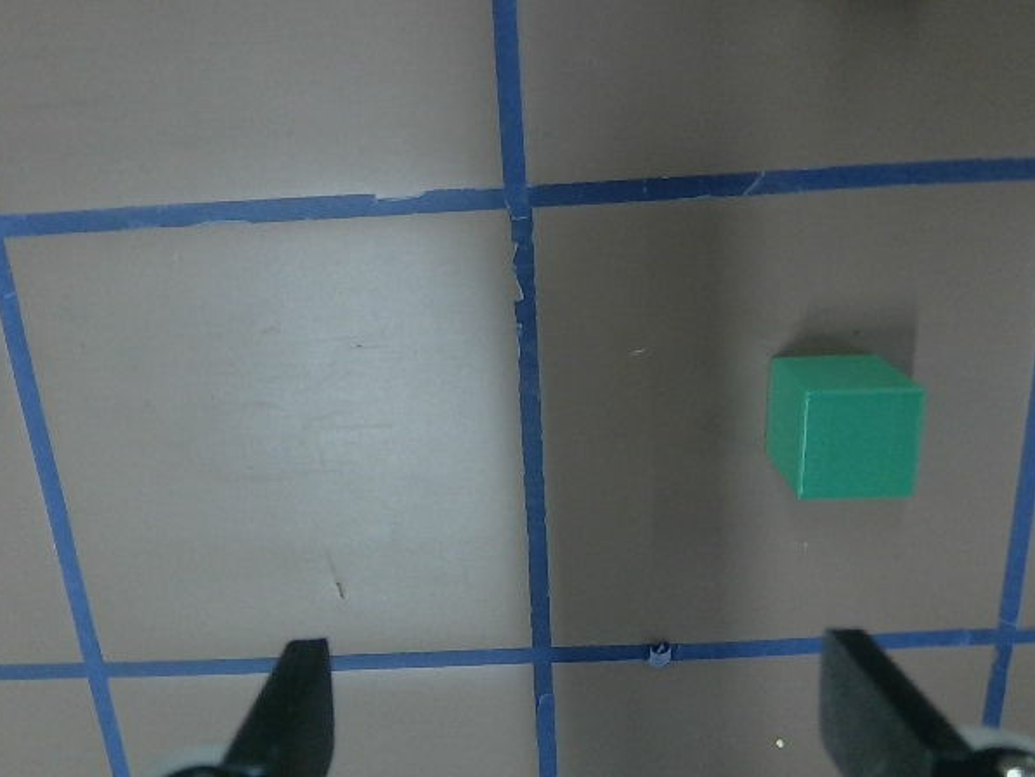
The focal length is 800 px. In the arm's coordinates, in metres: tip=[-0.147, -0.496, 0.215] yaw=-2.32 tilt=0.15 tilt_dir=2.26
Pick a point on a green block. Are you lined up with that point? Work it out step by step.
Green block: at (843, 411)
Going straight down, the gripper lands at: (545, 364)
Error right in the picture ≈ 0.121 m
Error up in the picture ≈ -0.009 m
Picture right, in the arm's axes = (cos(yaw), sin(yaw)) = (cos(-2.32), sin(-2.32)) = (-0.681, -0.732)
Picture up, in the arm's axes = (-sin(yaw), cos(yaw)) = (0.732, -0.681)
Move = error right × picture right + error up × picture up = 0.121 × (-0.681, -0.732) + (-0.009) × (0.732, -0.681) = (-0.089, -0.082) m
Target = tip + move = (-0.147, -0.496) + (-0.089, -0.082) = (-0.236, -0.578) m
Distance to move = √((-0.089)² + (-0.082)²) = 0.121 m
Lined up (within 0.02 m)? 0.121 ≥ 0.02, so no
